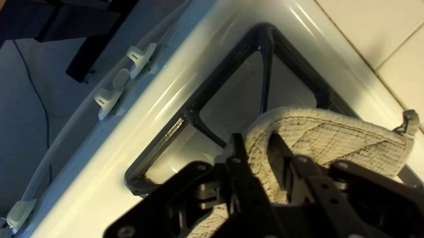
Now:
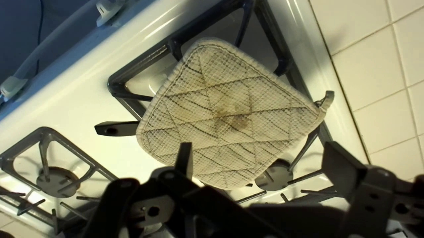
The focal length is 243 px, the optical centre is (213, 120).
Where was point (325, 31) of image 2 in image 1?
[359, 46]
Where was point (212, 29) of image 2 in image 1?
[229, 83]
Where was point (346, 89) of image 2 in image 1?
[405, 102]
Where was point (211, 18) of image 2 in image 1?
[226, 72]
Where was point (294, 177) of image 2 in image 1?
hidden
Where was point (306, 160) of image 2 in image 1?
hidden
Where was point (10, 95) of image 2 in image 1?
[19, 225]
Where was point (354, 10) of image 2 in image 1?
[386, 14]
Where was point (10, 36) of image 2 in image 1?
[21, 150]
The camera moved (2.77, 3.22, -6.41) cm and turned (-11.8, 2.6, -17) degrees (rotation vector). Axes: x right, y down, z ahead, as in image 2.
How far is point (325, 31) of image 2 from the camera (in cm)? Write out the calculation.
Match in image 1: (359, 46)
Lens distortion: small
With the camera's turn undone = (359, 46) rotated by (11.8, -2.6, 17) degrees = (377, 39)
Shift in x = 377 - 325 = 52 px
Pixels from centre = 377 - 213 = 164 px
Depth = (focal length · move right - pixels from centre · move ahead) / shift = (243 · 2.77 - 164 · (-6.41)) / 52 = (673.11 - (-1051.24)) / 52 = 1724.35 / 52 = 33.2 cm
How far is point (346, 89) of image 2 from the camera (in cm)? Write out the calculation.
Match in image 1: (405, 102)
Lens distortion: small
With the camera's turn undone = (405, 102) rotated by (11.8, -2.6, 17) degrees = (394, 108)
Shift in x = 394 - 346 = 48 px
Pixels from centre = 394 - 213 = 181 px
Depth = (focal length · move right - pixels from centre · move ahead) / shift = (243 · 2.77 - 181 · (-6.41)) / 48 = (673.11 - (-1160.21)) / 48 = 1833.32 / 48 = 38.2 cm
